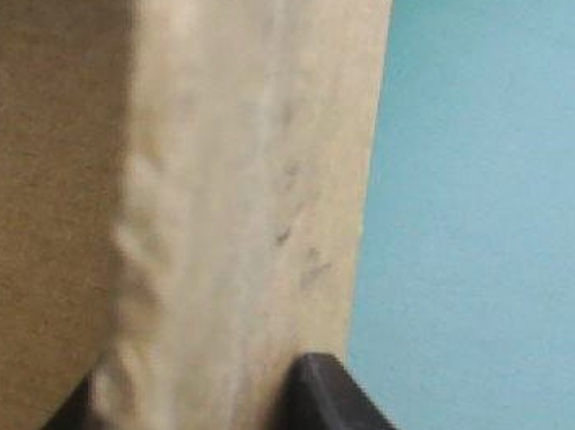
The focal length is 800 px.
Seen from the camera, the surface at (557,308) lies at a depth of 40.7 cm.
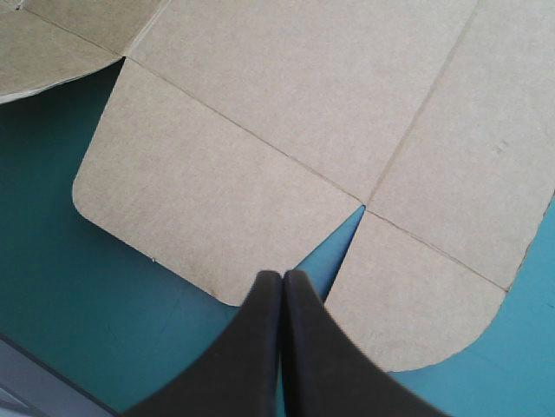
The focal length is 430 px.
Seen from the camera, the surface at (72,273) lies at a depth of 25.6 cm.
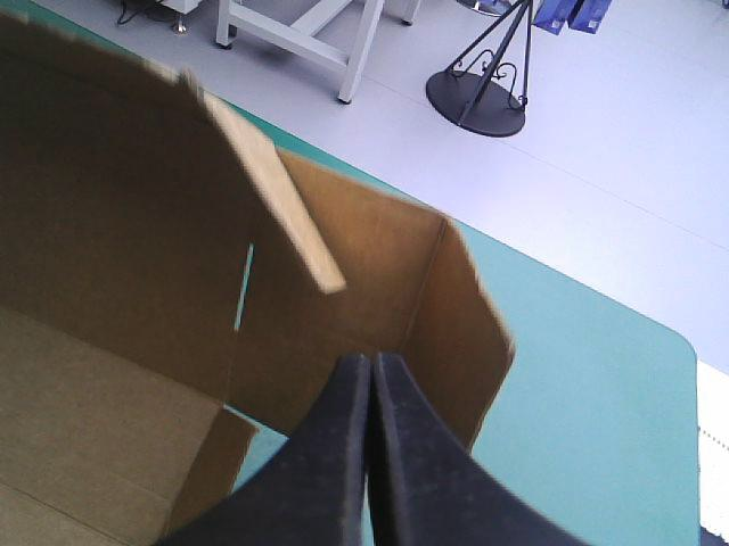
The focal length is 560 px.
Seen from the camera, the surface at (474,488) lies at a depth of 7.2 cm.
